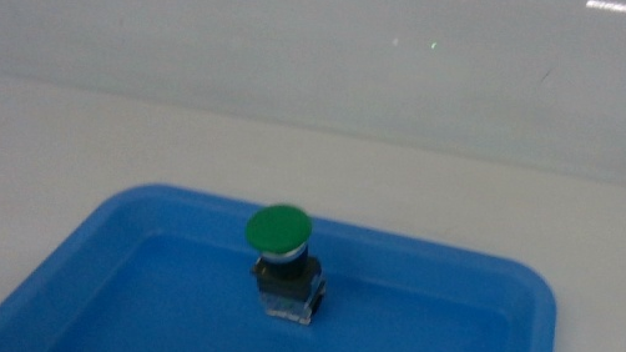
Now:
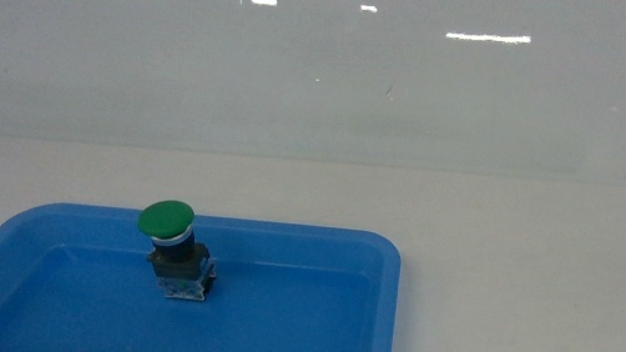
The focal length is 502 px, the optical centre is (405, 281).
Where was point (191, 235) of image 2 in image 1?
[305, 250]
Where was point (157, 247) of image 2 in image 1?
[264, 261]
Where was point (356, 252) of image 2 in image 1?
[495, 285]
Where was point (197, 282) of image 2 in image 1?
[305, 304]
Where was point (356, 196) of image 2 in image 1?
[489, 204]
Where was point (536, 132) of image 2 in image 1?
out of view
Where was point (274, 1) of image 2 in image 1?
out of view
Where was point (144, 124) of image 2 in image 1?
[255, 94]
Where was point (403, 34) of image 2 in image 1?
[575, 8]
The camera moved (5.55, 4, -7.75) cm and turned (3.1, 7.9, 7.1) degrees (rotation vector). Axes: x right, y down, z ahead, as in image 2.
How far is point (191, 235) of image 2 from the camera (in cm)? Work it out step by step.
In image 1: (305, 250)
Lens distortion: small
With the camera's turn undone = (305, 250) rotated by (-3.1, -7.9, -7.1) degrees = (229, 294)
Shift in y = 294 - 235 = 59 px
Pixels from centre = 294 - 281 = 13 px
Depth = (focal length * move down - pixels from centre * move ahead) / shift = (502 * 4 - 13 * (-7.75)) / 59 = (2008 - (-100.75)) / 59 = 2108.75 / 59 = 35.7 cm
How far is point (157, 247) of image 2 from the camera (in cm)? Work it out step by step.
In image 1: (264, 261)
Lens distortion: small
With the camera's turn undone = (264, 261) rotated by (-3.1, -7.9, -7.1) degrees = (186, 311)
Shift in y = 311 - 247 = 64 px
Pixels from centre = 311 - 281 = 30 px
Depth = (focal length * move down - pixels from centre * move ahead) / shift = (502 * 4 - 30 * (-7.75)) / 64 = (2008 - (-232.5)) / 64 = 2240.5 / 64 = 35.0 cm
